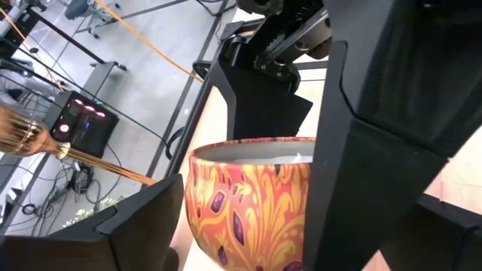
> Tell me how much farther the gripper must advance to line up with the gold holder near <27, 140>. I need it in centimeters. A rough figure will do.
Looks like 3 cm.
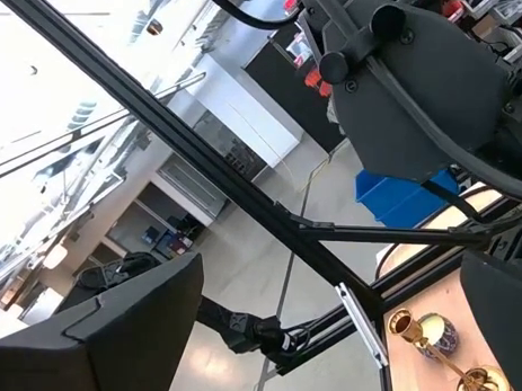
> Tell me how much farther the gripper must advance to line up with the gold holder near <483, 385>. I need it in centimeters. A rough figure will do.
Looks like 23 cm.
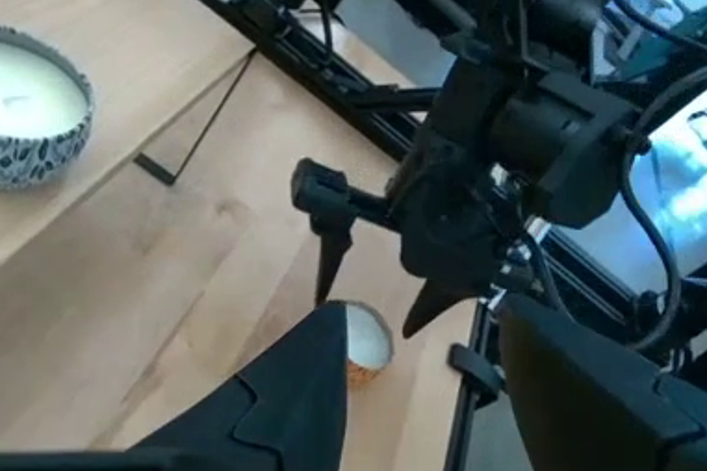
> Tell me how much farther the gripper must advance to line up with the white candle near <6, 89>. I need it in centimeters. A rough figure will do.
Looks like 13 cm.
